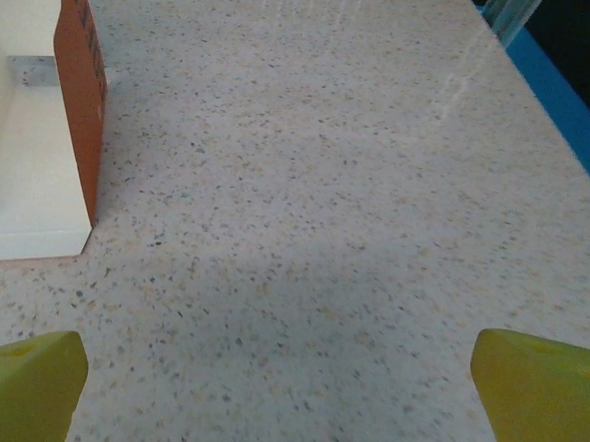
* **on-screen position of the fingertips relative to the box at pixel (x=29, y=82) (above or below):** Below.
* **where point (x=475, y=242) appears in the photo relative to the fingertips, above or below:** Above.
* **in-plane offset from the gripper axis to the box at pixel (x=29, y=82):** 159 millimetres left, then 34 millimetres up.
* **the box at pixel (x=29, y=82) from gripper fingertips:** 250 millimetres.
